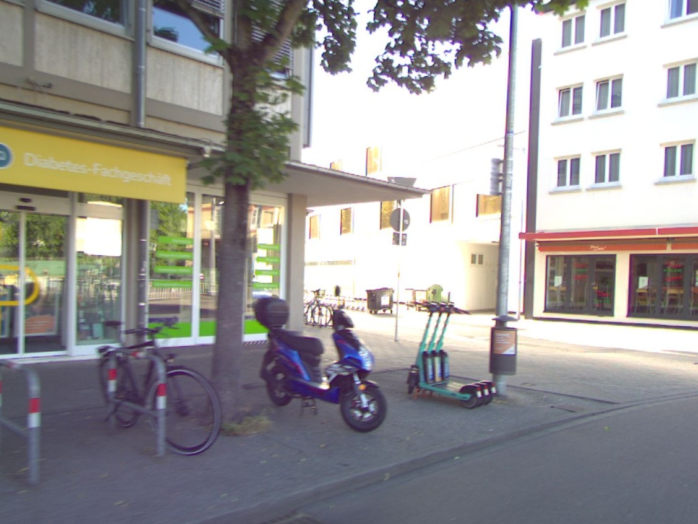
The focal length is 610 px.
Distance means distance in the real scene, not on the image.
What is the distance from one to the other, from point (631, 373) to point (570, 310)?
16829mm

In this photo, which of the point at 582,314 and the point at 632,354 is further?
the point at 582,314

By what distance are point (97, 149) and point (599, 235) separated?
73.7 ft

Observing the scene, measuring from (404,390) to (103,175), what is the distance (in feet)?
15.8

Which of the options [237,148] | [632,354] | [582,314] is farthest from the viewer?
[582,314]

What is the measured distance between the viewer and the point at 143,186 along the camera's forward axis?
8.17m

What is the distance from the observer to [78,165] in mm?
7451

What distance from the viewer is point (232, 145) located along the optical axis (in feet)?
18.1

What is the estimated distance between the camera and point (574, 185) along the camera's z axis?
26.7 metres

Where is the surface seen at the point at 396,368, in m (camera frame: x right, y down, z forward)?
(0.74, 1.70, 10.21)

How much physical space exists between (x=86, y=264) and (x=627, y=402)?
8.00 meters

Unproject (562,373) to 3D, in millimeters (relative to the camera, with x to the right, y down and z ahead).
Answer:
(3337, 1726, 10217)

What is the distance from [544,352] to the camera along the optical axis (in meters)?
13.6

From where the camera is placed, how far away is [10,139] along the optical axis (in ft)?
22.5

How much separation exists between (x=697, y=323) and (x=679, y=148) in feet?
20.4

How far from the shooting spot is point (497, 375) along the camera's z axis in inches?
340

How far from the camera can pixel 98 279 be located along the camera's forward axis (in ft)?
33.0

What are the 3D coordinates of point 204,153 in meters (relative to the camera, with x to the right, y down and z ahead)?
(-1.34, -0.97, 5.60)

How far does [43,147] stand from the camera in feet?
23.4

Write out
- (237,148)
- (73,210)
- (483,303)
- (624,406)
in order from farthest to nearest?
(483,303) → (73,210) → (624,406) → (237,148)

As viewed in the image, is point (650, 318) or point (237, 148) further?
point (650, 318)

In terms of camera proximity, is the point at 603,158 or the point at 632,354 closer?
the point at 632,354

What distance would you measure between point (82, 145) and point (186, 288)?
1611 inches
